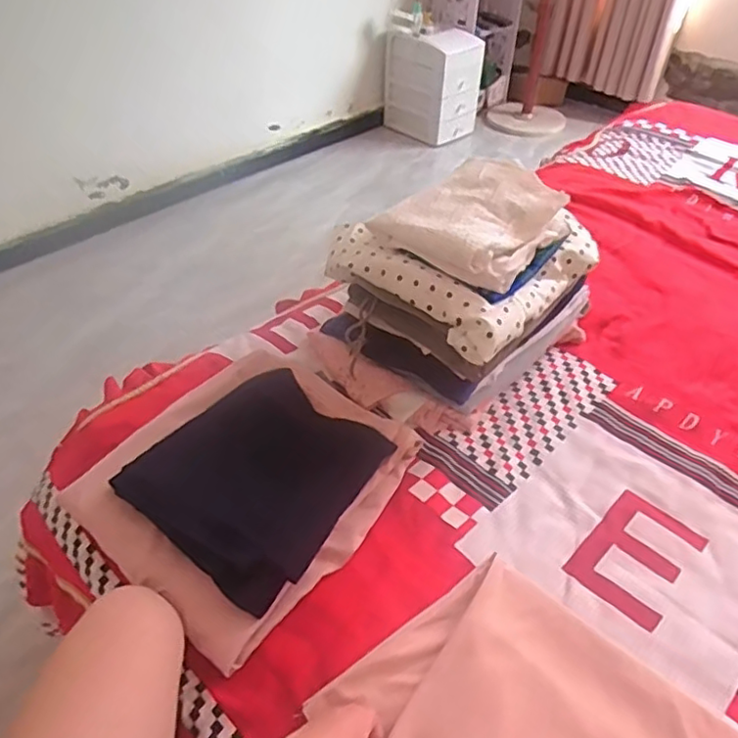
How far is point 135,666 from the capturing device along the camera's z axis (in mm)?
526

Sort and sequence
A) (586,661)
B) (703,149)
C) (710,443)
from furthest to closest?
(703,149), (710,443), (586,661)

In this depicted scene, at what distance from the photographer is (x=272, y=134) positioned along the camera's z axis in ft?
8.037

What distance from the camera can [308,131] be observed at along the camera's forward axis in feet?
8.542

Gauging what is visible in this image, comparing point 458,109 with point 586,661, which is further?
point 458,109

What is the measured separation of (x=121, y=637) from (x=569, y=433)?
608mm

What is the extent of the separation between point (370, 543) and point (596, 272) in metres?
0.707

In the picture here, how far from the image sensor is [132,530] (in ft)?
2.216

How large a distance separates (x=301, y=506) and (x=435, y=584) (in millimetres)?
170

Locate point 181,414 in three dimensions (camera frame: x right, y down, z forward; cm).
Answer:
(-23.5, 5.7, 76.4)

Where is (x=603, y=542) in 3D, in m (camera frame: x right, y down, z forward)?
(0.279, 0.206, 0.725)

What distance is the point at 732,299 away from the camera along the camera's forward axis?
108.0 cm

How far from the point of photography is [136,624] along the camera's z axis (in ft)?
1.796

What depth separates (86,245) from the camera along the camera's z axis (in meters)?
2.411

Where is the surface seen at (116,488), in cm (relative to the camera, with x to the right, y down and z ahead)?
(-28.7, 13.7, 69.6)

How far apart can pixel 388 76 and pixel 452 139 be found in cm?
39.7

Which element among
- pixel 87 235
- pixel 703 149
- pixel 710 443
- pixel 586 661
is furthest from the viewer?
pixel 87 235

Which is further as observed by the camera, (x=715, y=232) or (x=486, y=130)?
(x=486, y=130)

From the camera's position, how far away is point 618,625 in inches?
25.62

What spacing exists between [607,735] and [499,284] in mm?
486

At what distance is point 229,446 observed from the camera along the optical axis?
2.446 ft

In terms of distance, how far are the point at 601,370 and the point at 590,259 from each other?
0.175m

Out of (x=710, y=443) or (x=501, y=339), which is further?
(x=710, y=443)
